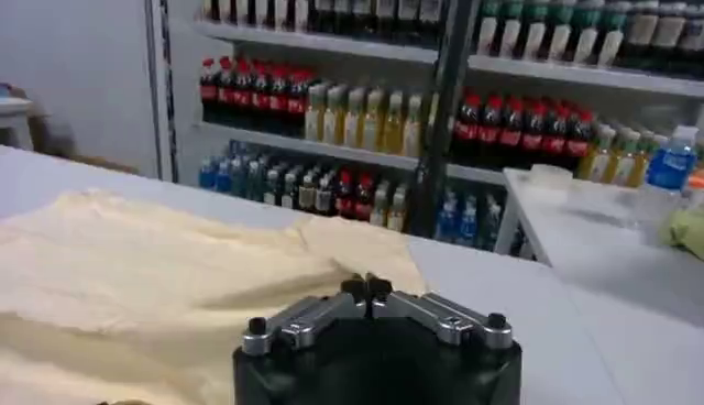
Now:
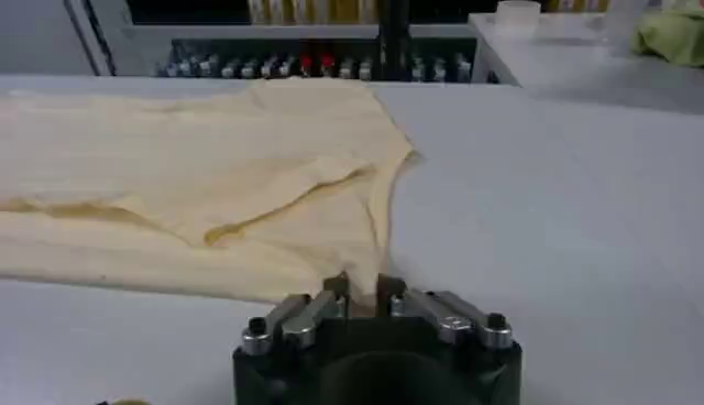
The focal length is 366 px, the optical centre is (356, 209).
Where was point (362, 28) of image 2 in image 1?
[403, 159]
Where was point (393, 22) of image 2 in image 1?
[432, 161]
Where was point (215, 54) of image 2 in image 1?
[265, 155]
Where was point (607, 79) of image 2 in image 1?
[639, 272]
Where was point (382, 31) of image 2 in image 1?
[421, 166]
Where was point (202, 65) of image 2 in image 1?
[252, 164]
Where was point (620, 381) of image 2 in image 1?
out of view
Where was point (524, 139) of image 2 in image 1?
[553, 337]
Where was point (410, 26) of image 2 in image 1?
[447, 166]
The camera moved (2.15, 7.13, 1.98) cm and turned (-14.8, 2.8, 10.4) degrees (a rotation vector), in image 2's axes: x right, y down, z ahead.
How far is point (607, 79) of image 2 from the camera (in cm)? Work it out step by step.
Match in image 1: (639, 272)
Lens distortion: small
With the camera's turn undone = (639, 272) rotated by (14.8, -2.8, -10.4) degrees = (611, 128)
Parallax in y = 128 - 79 = 49 px
Pixels from centre = 128 - 209 = -81 px
Depth = (focal length * move down - pixels from centre * move ahead) / parallax = (366 * 7.13 - (-81) * 1.98) / 49 = (2609.58 - (-160.38)) / 49 = 2769.96 / 49 = 56.5 cm
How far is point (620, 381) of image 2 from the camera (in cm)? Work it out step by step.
Match in image 1: out of view, so can't triangulate
Depth by eye: about 18.5 cm
